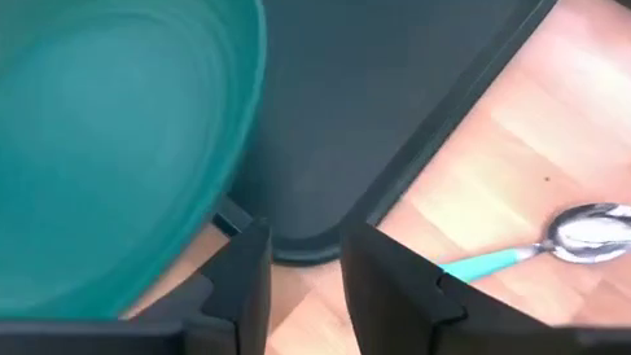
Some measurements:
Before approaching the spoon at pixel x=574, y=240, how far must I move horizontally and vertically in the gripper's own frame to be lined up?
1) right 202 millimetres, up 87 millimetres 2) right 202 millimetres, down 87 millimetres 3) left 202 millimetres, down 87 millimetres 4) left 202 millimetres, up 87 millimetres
2)

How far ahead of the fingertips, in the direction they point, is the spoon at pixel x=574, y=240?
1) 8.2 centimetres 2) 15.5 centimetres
2)

